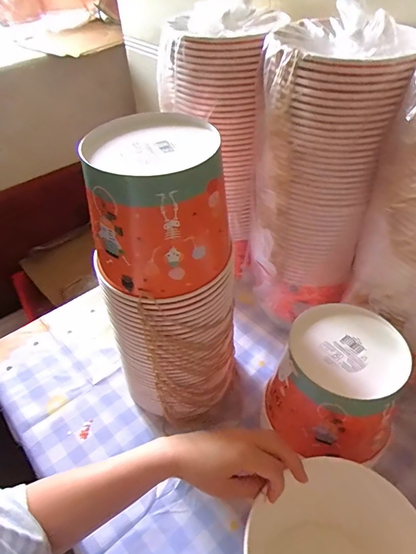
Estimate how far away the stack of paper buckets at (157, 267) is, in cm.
48.7
